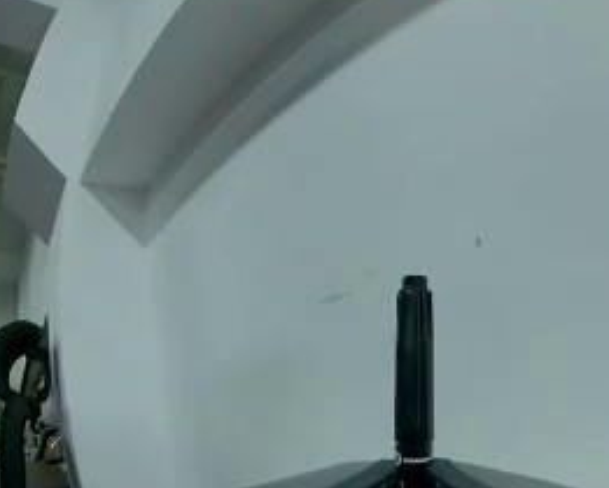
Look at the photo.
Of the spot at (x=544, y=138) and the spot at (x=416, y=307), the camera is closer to the spot at (x=416, y=307).
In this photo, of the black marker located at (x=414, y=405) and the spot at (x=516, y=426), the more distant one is the spot at (x=516, y=426).
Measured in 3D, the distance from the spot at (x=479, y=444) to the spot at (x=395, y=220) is 237mm.
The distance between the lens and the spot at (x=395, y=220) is 359mm.
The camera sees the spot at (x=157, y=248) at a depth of 836mm.
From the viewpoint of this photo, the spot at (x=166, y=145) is 802mm away.
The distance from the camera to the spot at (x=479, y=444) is 252mm.
